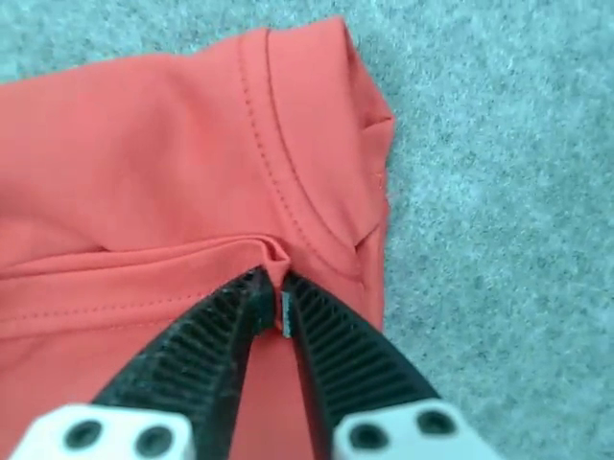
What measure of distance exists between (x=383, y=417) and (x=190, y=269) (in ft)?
0.261

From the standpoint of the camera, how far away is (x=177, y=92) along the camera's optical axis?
0.129m

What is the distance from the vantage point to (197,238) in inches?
5.38

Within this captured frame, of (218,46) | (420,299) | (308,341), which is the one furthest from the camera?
(420,299)

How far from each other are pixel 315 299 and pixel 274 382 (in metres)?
0.042

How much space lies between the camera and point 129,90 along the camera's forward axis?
0.420 ft

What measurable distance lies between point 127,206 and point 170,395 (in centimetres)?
6.7

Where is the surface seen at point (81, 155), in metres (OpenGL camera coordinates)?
(-0.065, 0.020, -0.128)

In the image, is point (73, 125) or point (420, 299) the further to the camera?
point (420, 299)

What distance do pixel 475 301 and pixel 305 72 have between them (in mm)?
95

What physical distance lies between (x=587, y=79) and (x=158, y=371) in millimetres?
156

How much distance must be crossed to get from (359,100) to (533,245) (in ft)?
0.256

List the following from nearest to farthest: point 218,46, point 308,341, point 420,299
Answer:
point 308,341
point 218,46
point 420,299

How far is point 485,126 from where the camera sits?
144mm

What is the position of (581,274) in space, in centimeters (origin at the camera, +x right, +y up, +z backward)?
(9.7, -1.7, -15.1)

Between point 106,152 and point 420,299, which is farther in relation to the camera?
point 420,299

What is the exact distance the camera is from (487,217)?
0.483ft

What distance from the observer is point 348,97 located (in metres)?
0.128

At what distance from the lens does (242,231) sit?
0.136 meters

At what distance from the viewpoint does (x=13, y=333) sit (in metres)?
0.138

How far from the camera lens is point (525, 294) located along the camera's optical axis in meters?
0.151

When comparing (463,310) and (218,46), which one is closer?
(218,46)

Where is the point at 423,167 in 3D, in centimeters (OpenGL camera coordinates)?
(4.0, 1.9, -14.5)
